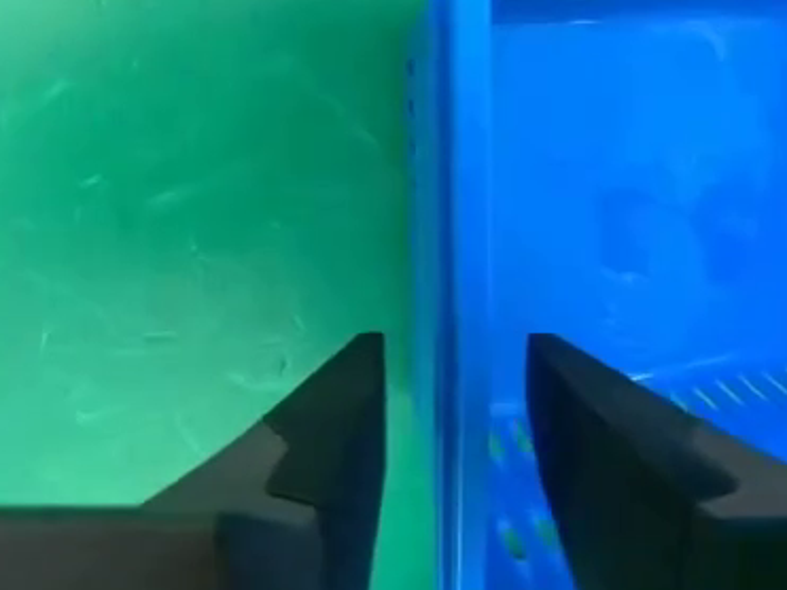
The off-center distance of the blue basket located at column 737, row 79 from the gripper centerline is 68 millimeters to the right.
The gripper's remaining advance to be level with the blue basket is 60 millimeters.
For the fingers to point right at the blue basket, the wrist-cam view says move up.
